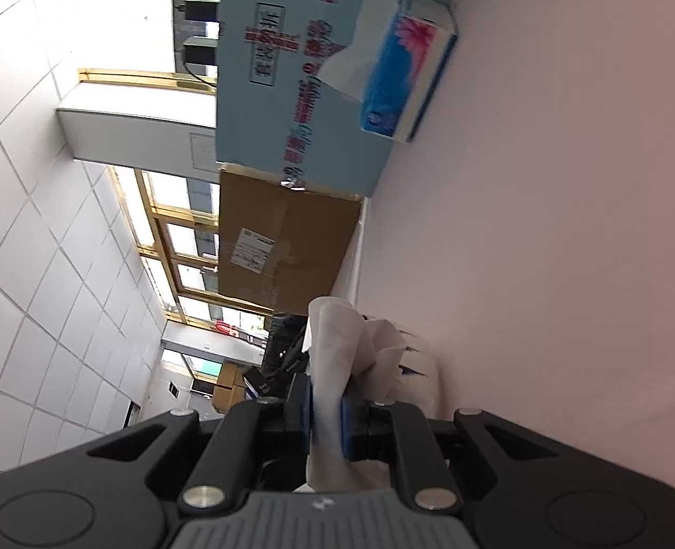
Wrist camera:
Pixel <71, 77> — depth?
Answer: About 2.04 metres
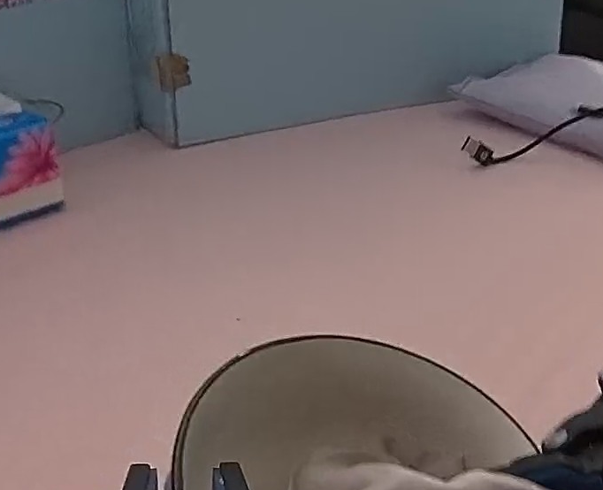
Pixel <218, 489> — depth?
Answer: About 0.12 metres
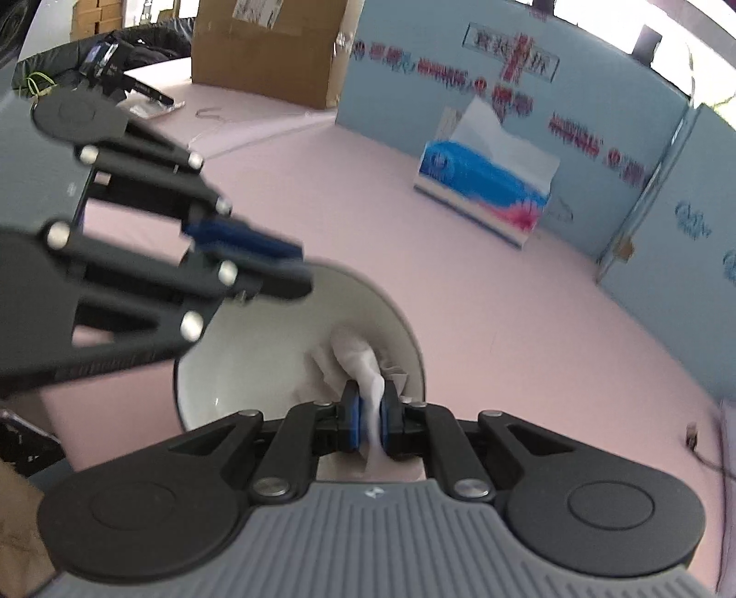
Pixel <96, 294> — depth?
Answer: About 0.07 metres
